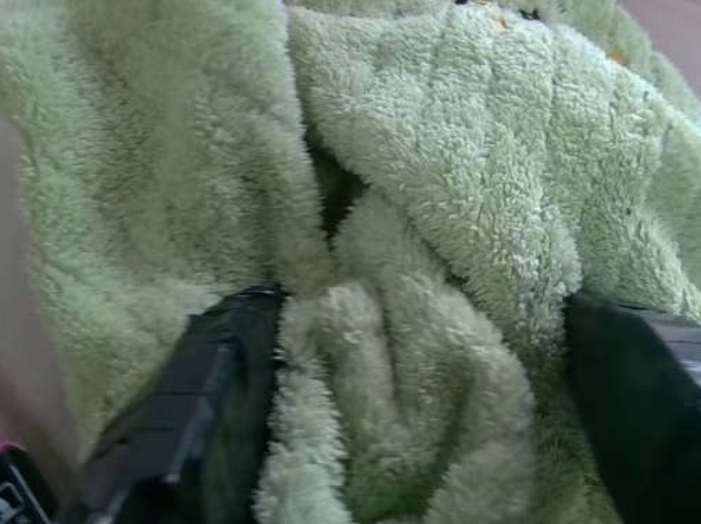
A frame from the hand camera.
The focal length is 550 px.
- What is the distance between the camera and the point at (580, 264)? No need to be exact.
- approx. 92 mm
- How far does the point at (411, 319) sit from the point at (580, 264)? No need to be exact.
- approx. 32 mm
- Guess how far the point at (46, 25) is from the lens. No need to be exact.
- approx. 103 mm
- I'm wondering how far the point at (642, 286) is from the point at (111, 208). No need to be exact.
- approx. 92 mm
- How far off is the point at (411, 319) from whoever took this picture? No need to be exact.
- approx. 82 mm
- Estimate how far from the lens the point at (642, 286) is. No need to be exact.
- approx. 89 mm
